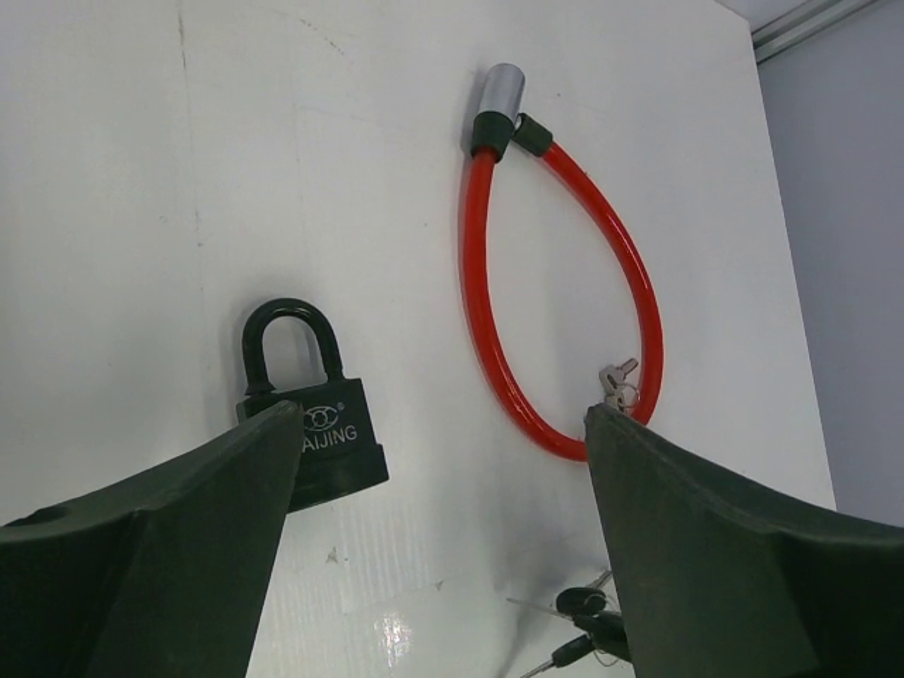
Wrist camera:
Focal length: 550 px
Input: Which way is the black padlock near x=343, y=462 from the fingertips, left or right, and how far?
1: 4 centimetres to the left
2: 4 centimetres to the right
Output: 1
Input: Please estimate how far the black padlock lies ahead of the gripper tips along its pointing axis. Round it.
Output: 3 centimetres.
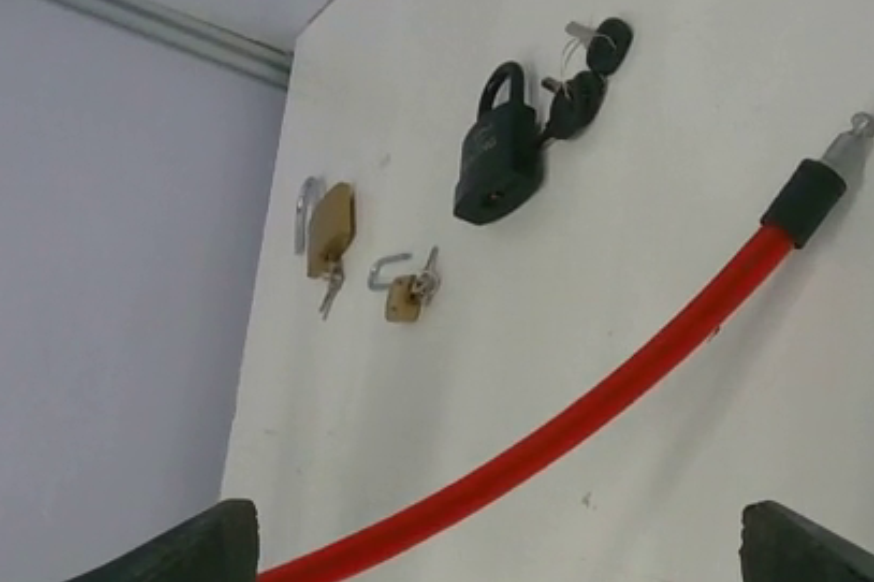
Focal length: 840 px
Input: Please estimate how far the black padlock lies ahead of the gripper tips along its pointing axis.
1: 30 centimetres
2: 18 centimetres
Output: 1
